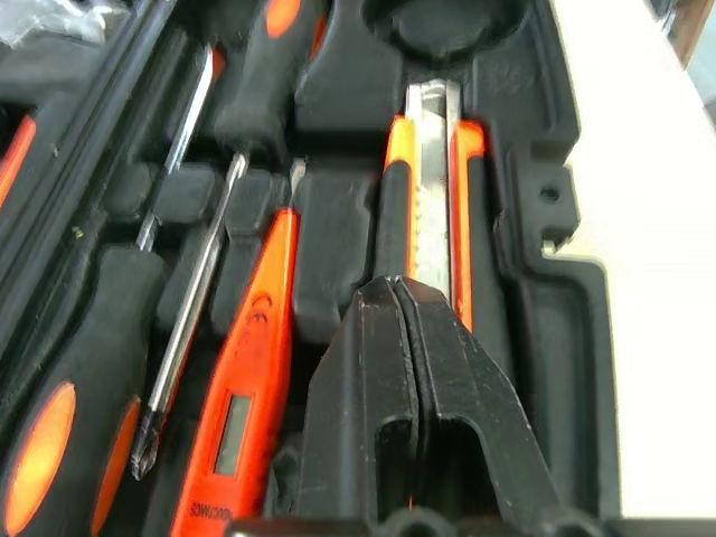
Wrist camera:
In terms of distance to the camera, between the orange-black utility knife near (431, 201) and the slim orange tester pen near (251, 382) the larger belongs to the orange-black utility knife.
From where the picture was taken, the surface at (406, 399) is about 5.8 centimetres away.
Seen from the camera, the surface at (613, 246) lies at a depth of 12.6 centimetres.
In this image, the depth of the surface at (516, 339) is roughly 9.9 centimetres.
